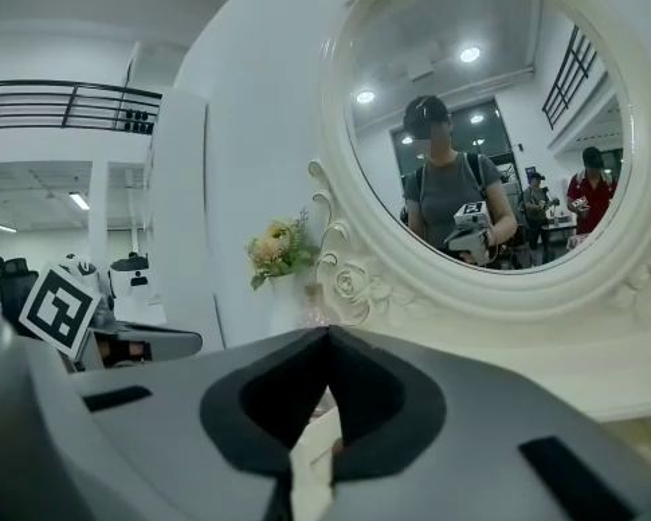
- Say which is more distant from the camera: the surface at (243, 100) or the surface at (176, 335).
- the surface at (243, 100)
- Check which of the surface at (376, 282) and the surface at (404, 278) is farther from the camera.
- the surface at (376, 282)
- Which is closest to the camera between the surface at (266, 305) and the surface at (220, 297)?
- the surface at (266, 305)
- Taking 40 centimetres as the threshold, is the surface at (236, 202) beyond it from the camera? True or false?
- true
